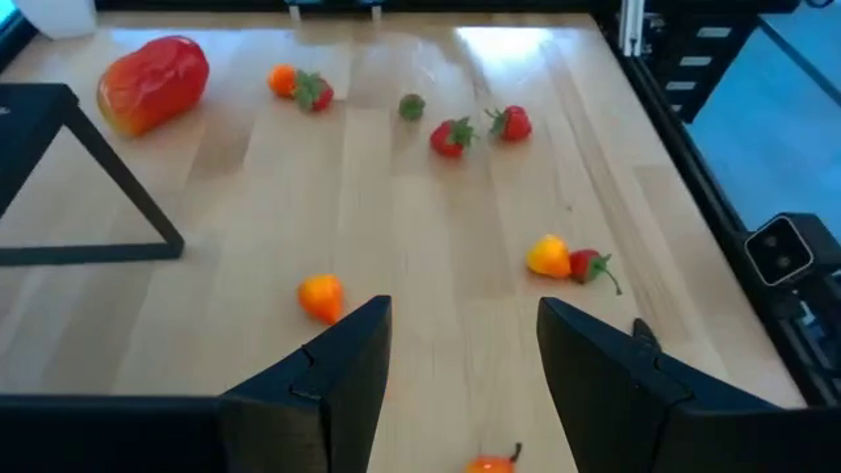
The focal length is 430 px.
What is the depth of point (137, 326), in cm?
30.4
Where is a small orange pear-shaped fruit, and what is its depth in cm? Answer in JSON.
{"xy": [547, 262], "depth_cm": 32.4}
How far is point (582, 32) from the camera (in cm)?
56.6
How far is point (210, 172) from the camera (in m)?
0.393
